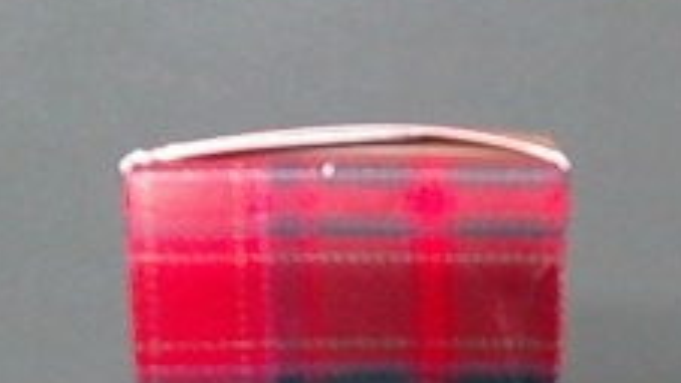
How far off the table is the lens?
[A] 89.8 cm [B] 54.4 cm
B
